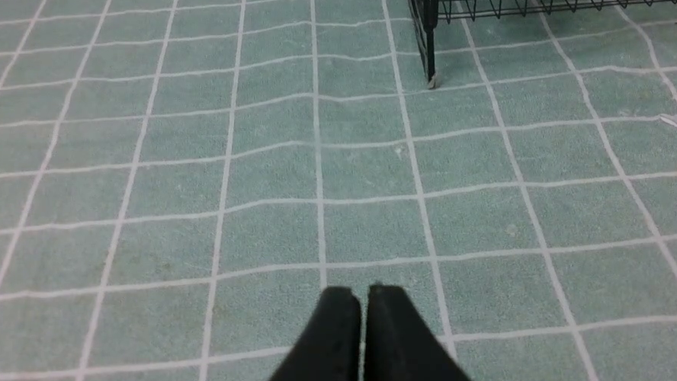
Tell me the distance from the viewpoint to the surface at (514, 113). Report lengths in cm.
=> 36 cm.
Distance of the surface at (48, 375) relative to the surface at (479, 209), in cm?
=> 19 cm.
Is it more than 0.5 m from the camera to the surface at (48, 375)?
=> No.
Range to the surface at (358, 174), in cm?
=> 34 cm.
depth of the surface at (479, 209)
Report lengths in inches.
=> 13 in.
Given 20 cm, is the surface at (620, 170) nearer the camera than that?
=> No.
